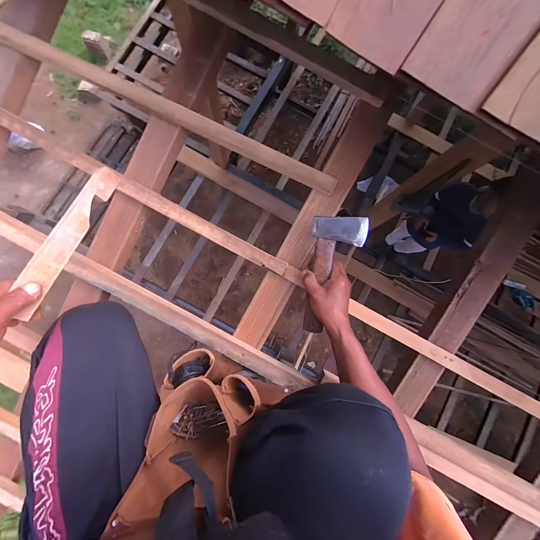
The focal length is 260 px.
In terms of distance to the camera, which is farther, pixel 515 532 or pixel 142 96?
pixel 515 532

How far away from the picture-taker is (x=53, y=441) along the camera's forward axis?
1.128 feet

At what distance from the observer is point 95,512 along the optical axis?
33.3cm

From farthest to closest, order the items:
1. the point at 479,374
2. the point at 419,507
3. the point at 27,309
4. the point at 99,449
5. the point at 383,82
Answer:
the point at 479,374
the point at 383,82
the point at 99,449
the point at 27,309
the point at 419,507

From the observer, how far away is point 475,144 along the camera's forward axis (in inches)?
44.17

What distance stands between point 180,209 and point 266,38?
0.375 metres

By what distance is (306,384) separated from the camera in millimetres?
543

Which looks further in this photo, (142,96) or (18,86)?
(18,86)

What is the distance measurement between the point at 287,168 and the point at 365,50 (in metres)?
0.271

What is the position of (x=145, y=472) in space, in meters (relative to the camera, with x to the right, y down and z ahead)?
(-0.188, 0.305, 0.385)

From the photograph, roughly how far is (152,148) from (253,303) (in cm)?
39.5

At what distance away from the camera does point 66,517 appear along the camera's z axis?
0.325m

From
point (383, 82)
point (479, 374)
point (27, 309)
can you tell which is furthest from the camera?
point (479, 374)

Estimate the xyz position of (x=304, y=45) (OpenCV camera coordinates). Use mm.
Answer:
(66, -427, 487)

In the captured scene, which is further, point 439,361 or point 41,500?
point 439,361

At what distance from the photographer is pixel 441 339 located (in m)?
0.553

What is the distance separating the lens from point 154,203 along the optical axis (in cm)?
52.1

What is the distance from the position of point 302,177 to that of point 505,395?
626mm

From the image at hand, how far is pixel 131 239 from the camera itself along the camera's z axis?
56.8cm

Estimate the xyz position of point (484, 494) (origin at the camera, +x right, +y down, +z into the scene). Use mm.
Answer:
(468, 489, 557)

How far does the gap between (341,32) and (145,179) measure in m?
0.447

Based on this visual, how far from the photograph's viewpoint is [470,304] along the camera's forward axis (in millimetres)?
530

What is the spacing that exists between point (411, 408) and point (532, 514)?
339 mm
